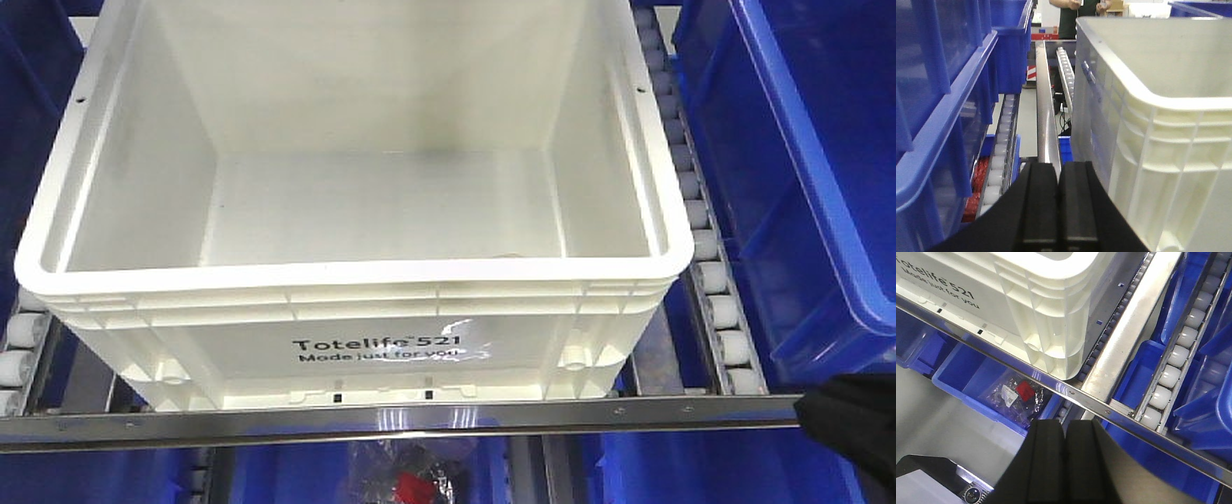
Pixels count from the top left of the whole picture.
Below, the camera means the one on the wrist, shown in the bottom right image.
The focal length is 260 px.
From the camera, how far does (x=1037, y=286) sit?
0.182 meters

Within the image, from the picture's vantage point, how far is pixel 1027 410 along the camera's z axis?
915mm

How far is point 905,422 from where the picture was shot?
1.130 meters

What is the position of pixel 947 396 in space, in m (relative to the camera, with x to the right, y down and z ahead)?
(-0.509, 0.079, 1.150)

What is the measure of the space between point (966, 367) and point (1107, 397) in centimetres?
75.8

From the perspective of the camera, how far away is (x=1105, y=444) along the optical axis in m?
0.093

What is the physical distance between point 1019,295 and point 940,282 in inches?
5.55

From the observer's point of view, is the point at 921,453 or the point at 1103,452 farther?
the point at 921,453

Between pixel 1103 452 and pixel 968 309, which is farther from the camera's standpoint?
pixel 968 309

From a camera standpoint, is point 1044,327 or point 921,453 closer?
point 1044,327

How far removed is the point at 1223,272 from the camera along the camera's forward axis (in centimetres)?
39.2

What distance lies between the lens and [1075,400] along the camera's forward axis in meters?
0.367

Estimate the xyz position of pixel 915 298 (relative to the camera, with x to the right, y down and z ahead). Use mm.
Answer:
(-218, -118, 385)

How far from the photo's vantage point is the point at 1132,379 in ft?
2.876

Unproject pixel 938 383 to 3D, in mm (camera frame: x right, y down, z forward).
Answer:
(-378, 17, 796)

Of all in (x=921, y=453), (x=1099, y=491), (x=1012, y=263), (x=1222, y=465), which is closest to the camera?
(x=1099, y=491)

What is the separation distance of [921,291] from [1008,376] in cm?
59.9

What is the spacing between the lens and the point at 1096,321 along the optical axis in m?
0.378

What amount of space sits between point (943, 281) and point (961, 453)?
920mm

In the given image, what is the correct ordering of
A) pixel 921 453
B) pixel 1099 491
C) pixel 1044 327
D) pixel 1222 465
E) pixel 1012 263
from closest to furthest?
1. pixel 1099 491
2. pixel 1012 263
3. pixel 1044 327
4. pixel 1222 465
5. pixel 921 453

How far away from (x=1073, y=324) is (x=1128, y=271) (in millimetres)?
229

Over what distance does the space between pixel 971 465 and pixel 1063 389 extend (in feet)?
2.784

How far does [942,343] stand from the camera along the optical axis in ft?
3.165
